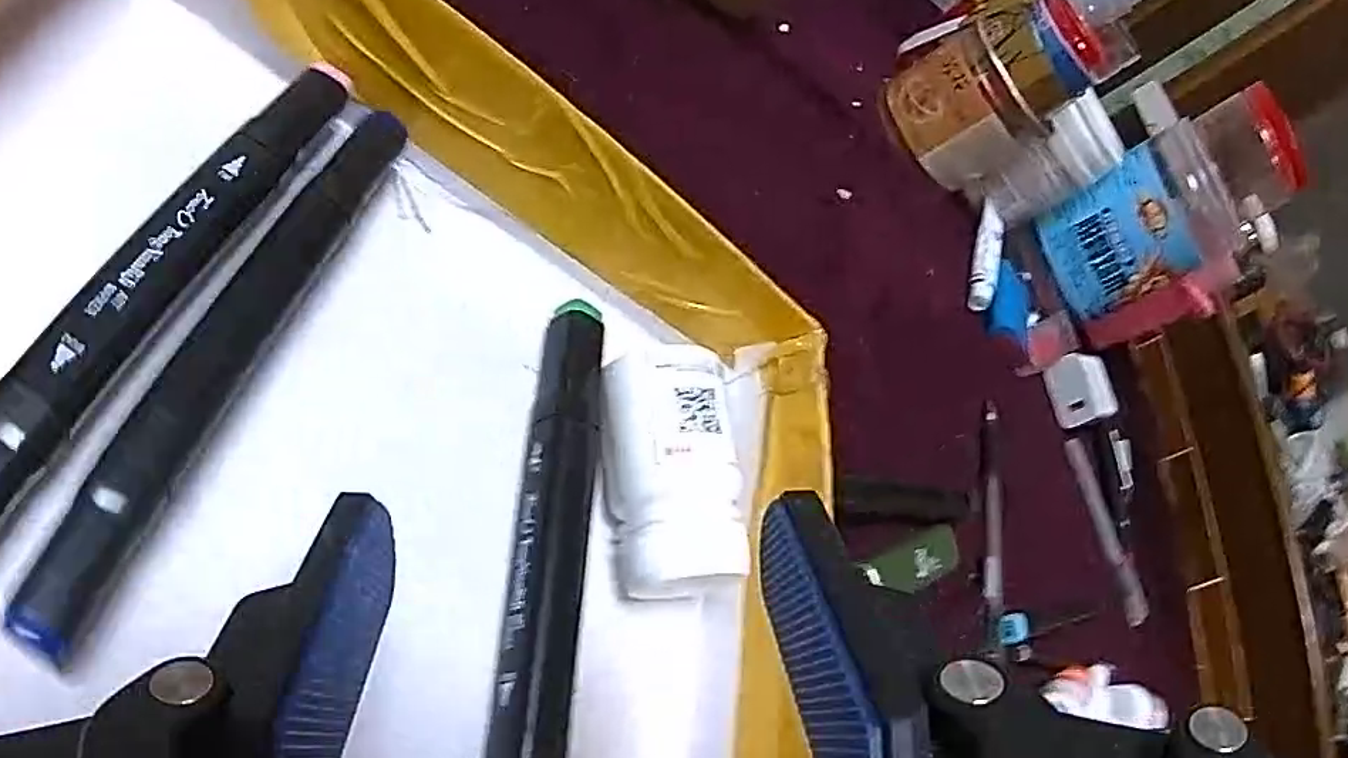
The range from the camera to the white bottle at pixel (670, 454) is 20 centimeters.
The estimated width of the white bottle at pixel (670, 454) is 3 centimeters.
